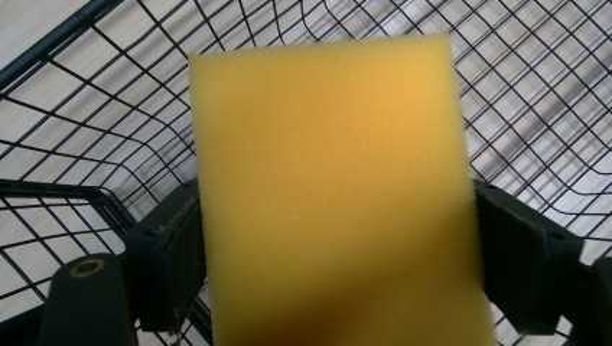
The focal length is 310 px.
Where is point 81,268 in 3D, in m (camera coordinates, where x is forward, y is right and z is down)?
(0.062, -0.045, 0.019)

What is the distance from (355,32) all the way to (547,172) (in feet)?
0.366

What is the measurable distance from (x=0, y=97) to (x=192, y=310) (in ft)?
0.334

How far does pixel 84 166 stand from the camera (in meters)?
0.141

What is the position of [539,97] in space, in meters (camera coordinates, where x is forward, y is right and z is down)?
(0.147, 0.110, -0.036)

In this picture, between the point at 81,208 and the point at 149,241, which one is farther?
the point at 81,208

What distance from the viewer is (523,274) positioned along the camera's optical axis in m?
0.068

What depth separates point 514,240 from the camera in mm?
71

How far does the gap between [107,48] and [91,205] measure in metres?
0.075

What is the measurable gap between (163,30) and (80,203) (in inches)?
3.33

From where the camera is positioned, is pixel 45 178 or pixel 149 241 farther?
pixel 45 178

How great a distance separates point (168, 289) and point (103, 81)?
12.4cm

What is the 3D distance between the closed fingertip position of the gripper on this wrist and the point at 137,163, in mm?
92

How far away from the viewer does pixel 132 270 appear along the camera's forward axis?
0.064 meters

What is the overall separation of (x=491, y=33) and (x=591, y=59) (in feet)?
0.160

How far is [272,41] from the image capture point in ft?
0.480

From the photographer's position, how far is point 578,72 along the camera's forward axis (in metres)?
0.148

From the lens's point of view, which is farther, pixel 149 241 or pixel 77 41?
pixel 77 41

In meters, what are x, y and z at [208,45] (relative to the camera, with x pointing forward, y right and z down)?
(0.147, -0.046, -0.060)

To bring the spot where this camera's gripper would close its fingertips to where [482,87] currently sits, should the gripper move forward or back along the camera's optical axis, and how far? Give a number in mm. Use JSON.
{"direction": "forward", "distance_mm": 34}

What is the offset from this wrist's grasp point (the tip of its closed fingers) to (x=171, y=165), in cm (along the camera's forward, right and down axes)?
(2.9, -7.1, -1.1)

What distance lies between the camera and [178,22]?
0.148 m

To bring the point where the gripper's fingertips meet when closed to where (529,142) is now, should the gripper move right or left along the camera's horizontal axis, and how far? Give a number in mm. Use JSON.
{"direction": "right", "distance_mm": 95}

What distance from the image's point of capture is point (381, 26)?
150 millimetres

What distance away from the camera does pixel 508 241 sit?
0.073 meters
